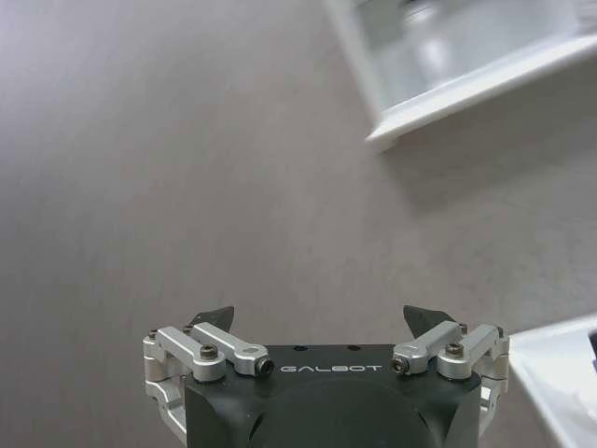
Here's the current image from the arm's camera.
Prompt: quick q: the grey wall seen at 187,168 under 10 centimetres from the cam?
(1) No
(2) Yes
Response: (2)

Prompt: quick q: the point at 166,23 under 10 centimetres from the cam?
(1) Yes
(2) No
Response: (1)

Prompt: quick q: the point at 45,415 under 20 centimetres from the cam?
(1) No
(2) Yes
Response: (2)

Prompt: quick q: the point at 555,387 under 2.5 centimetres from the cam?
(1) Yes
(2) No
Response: (2)

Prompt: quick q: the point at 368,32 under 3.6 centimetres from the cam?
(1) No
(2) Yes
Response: (1)

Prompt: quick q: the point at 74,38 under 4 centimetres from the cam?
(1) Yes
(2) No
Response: (2)

